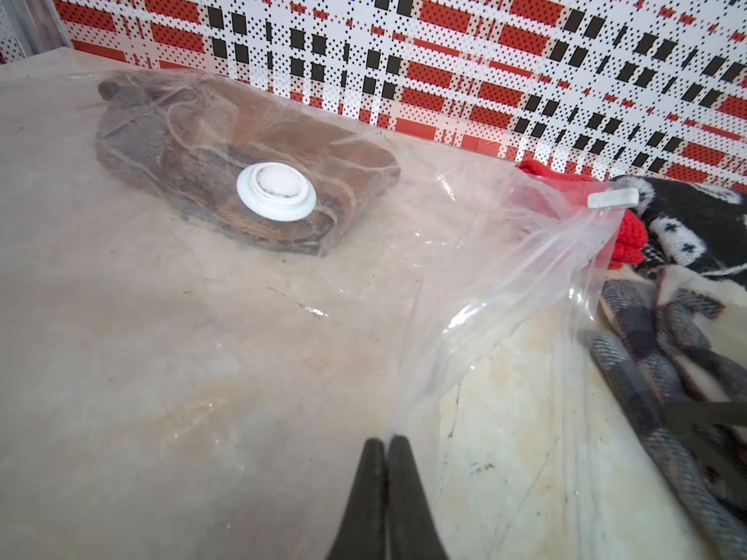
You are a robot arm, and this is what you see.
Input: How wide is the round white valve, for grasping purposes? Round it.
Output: around 6 cm
